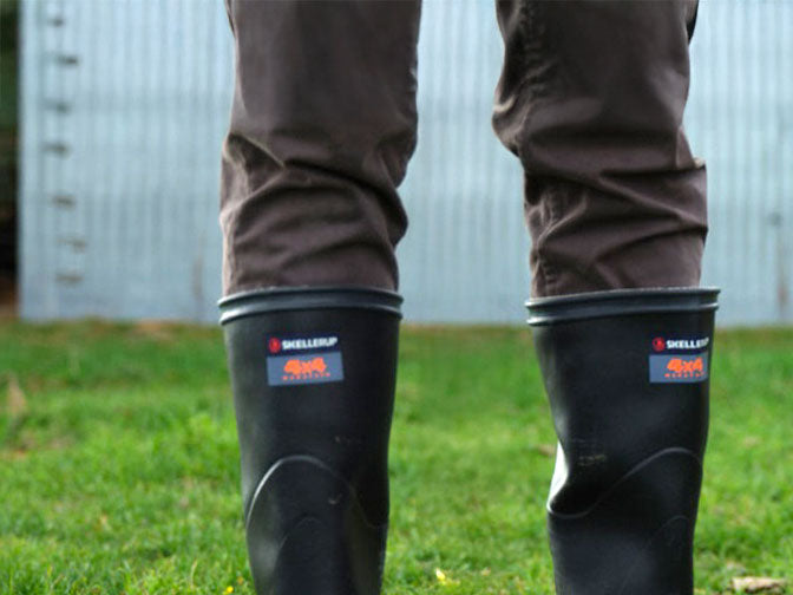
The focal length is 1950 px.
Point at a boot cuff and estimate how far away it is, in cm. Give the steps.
Pixel: (621, 305)
Edge pixels: (529, 309), (720, 291)
Size in pixels = √((720 - 529)² + (309 - 291)²) = 192 px
Real size ≈ 15.2 cm
Distance from the camera = focal length · real size / size in pixels = 1950 · 15.2 / 192 = 154.4 cm
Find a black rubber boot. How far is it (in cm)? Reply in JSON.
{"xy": [313, 520], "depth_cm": 151.1}
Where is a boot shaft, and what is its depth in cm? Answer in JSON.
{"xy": [622, 456], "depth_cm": 155.8}
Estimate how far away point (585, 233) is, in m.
1.539
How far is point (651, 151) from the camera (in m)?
1.519
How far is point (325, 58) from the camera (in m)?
1.446
